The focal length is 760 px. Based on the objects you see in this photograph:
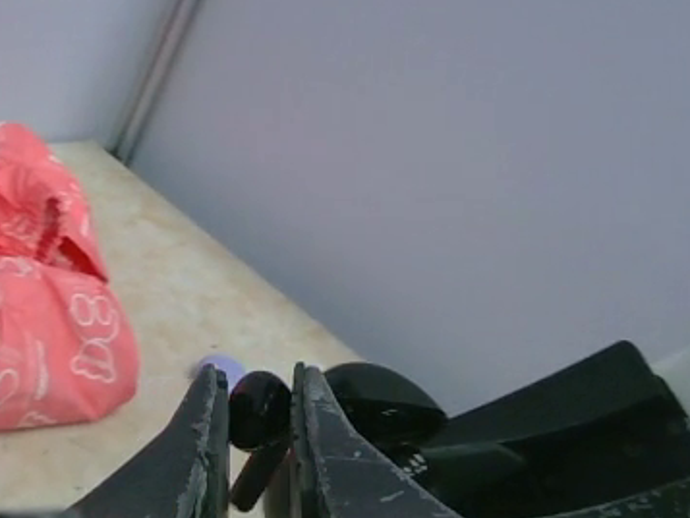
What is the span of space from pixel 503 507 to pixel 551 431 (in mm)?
34

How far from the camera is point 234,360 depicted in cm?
66.7

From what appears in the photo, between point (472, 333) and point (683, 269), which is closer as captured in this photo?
point (683, 269)

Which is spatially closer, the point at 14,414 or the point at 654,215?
the point at 14,414

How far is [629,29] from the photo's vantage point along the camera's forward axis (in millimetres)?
724

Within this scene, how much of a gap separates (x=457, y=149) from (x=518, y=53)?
11.0 cm

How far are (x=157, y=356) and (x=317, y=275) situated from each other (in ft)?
0.966

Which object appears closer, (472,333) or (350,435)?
(350,435)

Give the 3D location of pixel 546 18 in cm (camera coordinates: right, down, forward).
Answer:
(18.9, -22.8, 75.1)

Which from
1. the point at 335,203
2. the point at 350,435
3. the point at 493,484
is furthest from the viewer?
the point at 335,203

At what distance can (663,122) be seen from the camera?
0.726 metres

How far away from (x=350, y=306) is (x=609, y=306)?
10.97 inches

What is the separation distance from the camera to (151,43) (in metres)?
0.916

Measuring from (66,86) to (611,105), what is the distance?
0.575m

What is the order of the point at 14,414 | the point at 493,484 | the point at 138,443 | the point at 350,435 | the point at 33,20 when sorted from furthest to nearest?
1. the point at 33,20
2. the point at 138,443
3. the point at 14,414
4. the point at 493,484
5. the point at 350,435

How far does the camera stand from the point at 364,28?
2.713 ft

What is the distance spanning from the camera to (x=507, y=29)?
30.24 inches

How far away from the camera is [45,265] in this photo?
1.745ft

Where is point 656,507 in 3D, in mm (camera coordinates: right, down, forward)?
(86, 69, 217)

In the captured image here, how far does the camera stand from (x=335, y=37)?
0.843 metres

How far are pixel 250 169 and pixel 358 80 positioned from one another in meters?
0.173

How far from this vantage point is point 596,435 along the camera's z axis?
0.798 ft

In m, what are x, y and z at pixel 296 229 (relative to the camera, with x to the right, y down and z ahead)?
(-0.059, -0.035, 0.903)
